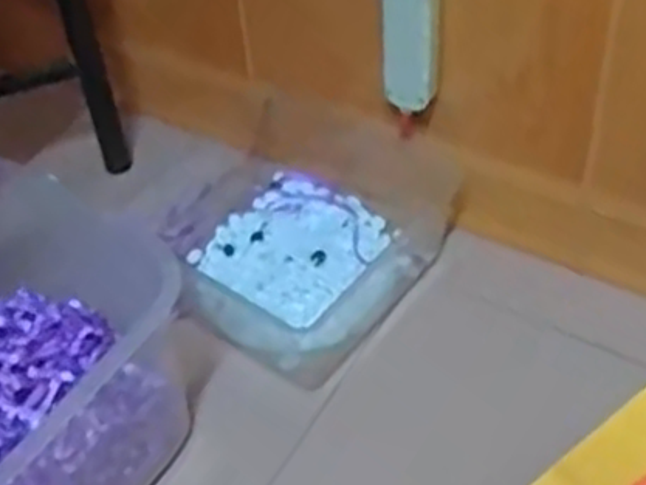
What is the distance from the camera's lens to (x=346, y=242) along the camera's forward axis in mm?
1230

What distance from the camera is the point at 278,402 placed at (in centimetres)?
110.1

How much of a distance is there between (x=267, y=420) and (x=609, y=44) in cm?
53.5

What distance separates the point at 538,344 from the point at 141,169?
1.932 feet

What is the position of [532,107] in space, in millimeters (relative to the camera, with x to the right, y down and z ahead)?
(230, -148, 1079)

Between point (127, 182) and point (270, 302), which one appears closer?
point (270, 302)

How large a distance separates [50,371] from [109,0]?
1.679 ft

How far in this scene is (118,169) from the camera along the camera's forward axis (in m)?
1.354

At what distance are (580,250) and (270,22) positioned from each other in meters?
0.462

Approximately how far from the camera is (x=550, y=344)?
114.9 cm

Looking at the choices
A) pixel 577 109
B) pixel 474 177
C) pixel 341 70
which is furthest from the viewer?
pixel 341 70

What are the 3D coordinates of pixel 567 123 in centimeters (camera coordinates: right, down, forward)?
(26.7, -13.0, 107.2)

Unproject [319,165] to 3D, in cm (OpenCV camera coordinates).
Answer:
(-0.4, -10.9, 137.7)

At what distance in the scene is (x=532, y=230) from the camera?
117.2 centimetres

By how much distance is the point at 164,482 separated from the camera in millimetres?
1042

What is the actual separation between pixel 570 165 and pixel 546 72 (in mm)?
126

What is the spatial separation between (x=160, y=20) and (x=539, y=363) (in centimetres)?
65.5

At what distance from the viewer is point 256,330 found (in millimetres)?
1133

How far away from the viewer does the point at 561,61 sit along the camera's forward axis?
3.354 ft

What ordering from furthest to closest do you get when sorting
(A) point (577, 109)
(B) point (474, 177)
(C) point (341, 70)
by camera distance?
(C) point (341, 70), (B) point (474, 177), (A) point (577, 109)

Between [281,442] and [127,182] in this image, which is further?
[127,182]

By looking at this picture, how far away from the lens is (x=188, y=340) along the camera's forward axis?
3.716 ft
